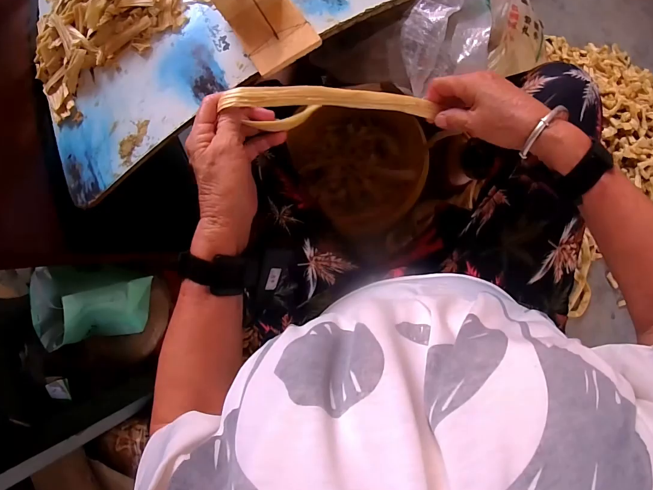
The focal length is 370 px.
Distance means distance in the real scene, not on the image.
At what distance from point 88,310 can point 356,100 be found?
615 mm

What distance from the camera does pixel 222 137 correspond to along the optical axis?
0.310 m

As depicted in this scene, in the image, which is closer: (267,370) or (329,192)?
(267,370)

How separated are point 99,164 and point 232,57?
0.674 feet

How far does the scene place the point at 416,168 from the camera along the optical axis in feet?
1.936

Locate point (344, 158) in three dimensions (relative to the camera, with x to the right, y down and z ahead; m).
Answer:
(0.033, -0.165, 0.697)

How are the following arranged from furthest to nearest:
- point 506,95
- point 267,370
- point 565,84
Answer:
point 565,84, point 506,95, point 267,370

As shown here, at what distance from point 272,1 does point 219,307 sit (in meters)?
0.333

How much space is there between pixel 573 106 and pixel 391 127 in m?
0.368

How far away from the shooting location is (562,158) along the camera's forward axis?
0.827 ft

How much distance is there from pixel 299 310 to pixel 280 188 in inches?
6.62

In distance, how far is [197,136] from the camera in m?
0.313

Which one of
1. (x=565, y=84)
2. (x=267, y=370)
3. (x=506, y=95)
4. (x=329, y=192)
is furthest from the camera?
(x=329, y=192)

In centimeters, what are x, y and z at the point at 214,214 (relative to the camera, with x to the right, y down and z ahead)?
(-9.7, -2.6, 31.1)

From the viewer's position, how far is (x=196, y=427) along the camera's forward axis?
24.6cm

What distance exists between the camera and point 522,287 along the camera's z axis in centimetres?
39.0

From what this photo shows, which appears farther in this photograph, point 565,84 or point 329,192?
point 329,192

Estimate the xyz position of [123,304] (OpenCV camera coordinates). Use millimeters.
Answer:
(-414, 116, 666)

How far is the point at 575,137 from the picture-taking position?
0.245 metres

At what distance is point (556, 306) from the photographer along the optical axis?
0.383m

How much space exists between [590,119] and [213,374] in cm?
48.9

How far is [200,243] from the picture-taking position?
31.4 cm
